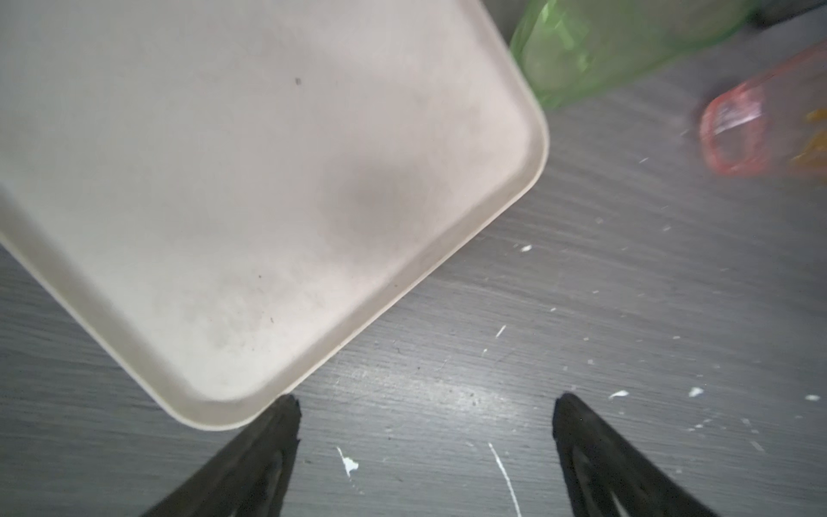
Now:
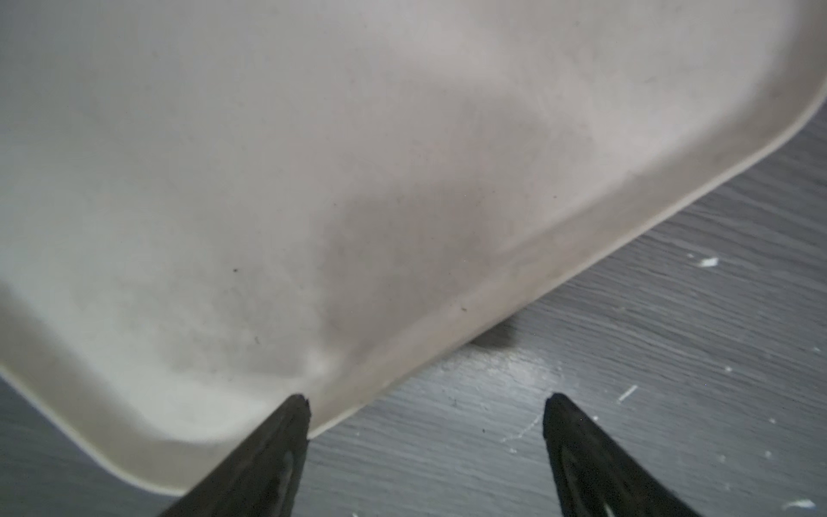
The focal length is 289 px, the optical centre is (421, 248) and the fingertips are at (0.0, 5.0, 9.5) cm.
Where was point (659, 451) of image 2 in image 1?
[527, 368]
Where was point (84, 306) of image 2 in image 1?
[158, 309]
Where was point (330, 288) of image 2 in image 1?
[317, 282]
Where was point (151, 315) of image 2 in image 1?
[203, 311]
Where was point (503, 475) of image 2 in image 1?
[436, 399]
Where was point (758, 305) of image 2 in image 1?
[558, 269]
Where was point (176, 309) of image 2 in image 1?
[220, 305]
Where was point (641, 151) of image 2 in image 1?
[476, 194]
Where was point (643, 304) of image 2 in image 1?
[497, 275]
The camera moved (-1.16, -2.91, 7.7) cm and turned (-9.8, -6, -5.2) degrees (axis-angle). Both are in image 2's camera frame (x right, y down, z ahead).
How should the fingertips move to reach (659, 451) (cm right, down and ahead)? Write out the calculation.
Match in image 1: (527, 368)
Lens distortion: small
Corrected for the turn = (527, 368) rotated by (9.8, 6, 5.2) degrees = (546, 327)
Shift in y = 327 - 451 = -124 px
Pixels from centre = 327 - 248 = 79 px
Depth = (focal length × move down - pixels from centre × move ahead) / shift = (289 × (-2.91) - 79 × 7.7) / (-124) = (-840.99 - 608.3) / (-124) = -1449.29 / (-124) = 11.7 cm
Right of the camera ≈ 9.7 cm
Down from the camera ≈ 7.7 cm
Offset = (right, down, depth) - fingertips = (9.7, 7.7, 11.7) - (0.0, 5.0, 9.5) = (9.7, 2.7, 2.2) cm
Is that point where the fingertips would close? no
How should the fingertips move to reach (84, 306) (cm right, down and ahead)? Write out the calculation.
Match in image 1: (158, 309)
Lens distortion: small
Corrected for the turn = (158, 309) rotated by (9.8, 6, 5.2) degrees = (210, 235)
Shift in x = 210 - 84 = 126 px
Pixels from centre = 210 - 421 = -211 px
Depth = (focal length × move right - pixels from centre × move ahead) / shift = (289 × (-1.16) - (-211) × 7.7) / 126 = (-335.24 - (-1624.7)) / 126 = 1289.46 / 126 = 10.2 cm
Right of the camera = (x - centre x) × depth / focal length = (84 - 421) × 10.2 / 289 = -11.9 cm
Down from the camera = (y - centre y) × depth / focal length = (306 - 248) × 10.2 / 289 = 2.0 cm
Offset = (right, down, depth) - fingertips = (-11.9, 2.0, 10.2) - (0.0, 5.0, 9.5) = (-11.9, -3.0, 0.7) cm
Is that point where the fingertips would close? no
